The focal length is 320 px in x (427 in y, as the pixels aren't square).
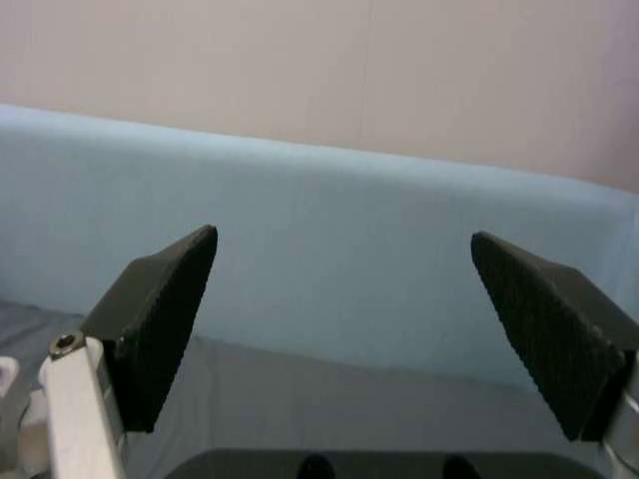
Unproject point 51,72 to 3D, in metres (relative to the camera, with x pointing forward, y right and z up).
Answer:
(0.683, -0.565, 0.270)

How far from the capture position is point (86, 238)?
1.554 ft

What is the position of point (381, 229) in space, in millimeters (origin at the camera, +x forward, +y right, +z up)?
(432, 87, 12)

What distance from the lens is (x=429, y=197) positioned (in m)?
0.420

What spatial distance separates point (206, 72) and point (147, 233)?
1.123 feet

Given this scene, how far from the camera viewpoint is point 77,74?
26.84 inches

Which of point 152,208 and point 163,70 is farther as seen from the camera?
point 163,70

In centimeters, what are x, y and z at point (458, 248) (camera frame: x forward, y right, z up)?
(42.7, 18.8, -0.8)

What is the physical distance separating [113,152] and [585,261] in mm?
644

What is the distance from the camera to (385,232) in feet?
1.419

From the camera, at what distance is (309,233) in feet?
1.456

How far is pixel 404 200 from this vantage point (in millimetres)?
423

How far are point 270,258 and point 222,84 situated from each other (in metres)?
0.384

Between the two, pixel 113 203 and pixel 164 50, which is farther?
pixel 164 50

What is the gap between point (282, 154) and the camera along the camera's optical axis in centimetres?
43.9

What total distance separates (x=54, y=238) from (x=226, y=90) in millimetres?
383

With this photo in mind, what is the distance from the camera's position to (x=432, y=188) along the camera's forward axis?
41.9 cm

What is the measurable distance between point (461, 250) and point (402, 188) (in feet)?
0.332

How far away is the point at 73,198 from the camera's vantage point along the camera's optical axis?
0.467m

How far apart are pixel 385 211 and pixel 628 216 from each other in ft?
0.989

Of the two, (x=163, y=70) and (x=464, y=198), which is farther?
(x=163, y=70)
